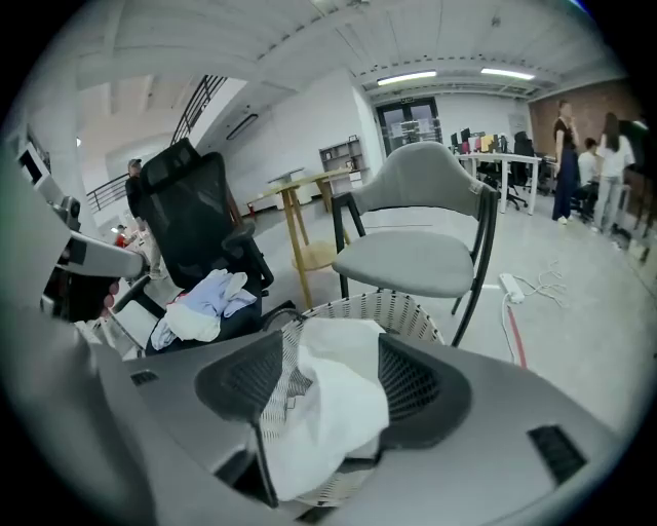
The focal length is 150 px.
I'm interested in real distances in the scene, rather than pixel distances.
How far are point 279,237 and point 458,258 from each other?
209.2 cm

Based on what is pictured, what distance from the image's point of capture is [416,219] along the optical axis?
68.68 inches

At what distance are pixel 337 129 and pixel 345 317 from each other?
328.0 centimetres

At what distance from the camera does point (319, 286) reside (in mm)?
1122

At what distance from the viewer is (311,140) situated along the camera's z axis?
266.5 cm

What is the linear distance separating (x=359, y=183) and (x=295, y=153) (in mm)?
1678

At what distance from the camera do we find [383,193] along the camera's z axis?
60.6 centimetres

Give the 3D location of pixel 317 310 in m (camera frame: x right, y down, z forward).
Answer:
(-0.033, 0.127, 0.375)

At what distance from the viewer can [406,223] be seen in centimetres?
169.9

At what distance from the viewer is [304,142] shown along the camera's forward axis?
2.734 m

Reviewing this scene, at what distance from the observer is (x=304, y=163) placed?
3002 mm

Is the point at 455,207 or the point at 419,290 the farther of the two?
the point at 455,207

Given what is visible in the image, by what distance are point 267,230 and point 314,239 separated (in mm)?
655

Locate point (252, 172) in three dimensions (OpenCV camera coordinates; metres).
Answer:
(-2.115, -2.359, 3.556)

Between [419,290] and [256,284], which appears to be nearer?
[419,290]

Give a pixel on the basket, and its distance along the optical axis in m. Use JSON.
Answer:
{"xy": [395, 303], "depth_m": 0.381}

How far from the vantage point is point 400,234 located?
0.572 meters

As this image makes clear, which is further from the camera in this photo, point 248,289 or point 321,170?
point 321,170

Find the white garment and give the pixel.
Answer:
(330,411)
